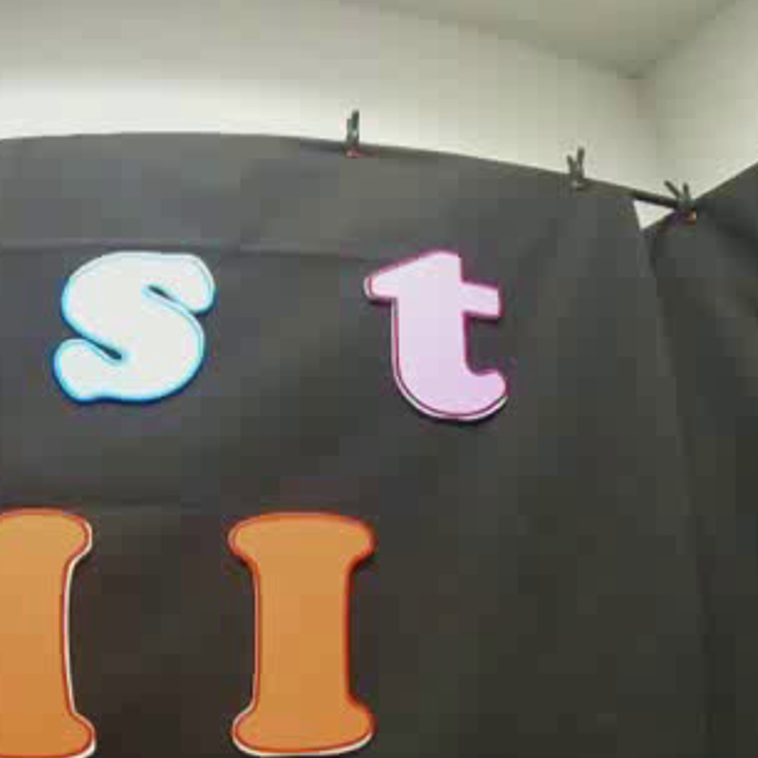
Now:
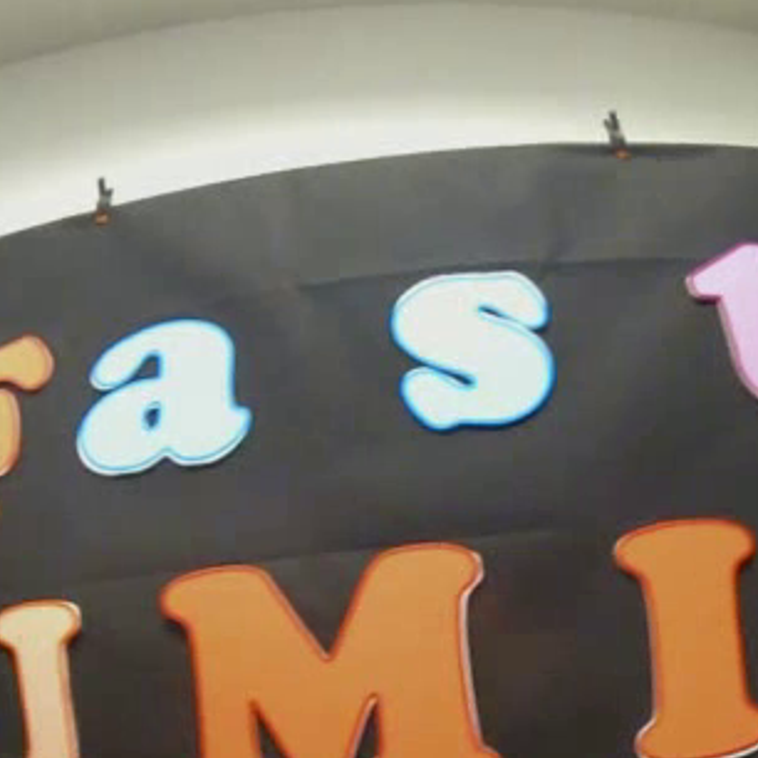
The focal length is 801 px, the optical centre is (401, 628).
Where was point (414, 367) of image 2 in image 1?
[71, 338]
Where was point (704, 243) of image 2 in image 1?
[398, 247]
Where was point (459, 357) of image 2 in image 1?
[115, 333]
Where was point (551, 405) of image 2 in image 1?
[193, 387]
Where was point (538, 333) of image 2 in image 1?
[198, 316]
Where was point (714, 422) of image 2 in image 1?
[358, 420]
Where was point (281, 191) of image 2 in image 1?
[13, 158]
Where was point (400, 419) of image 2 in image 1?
[46, 387]
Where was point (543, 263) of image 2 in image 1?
[227, 250]
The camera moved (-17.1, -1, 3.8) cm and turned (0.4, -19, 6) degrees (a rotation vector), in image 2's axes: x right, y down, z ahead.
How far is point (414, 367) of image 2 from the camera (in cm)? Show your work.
Same point in image 1: (71, 338)
Lens distortion: too large to triangulate
Depth by eye ≈ 99.1 cm
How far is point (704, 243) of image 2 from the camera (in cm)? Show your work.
Same point in image 1: (398, 247)
Lens distortion: too large to triangulate
Depth by eye ≈ 101.8 cm
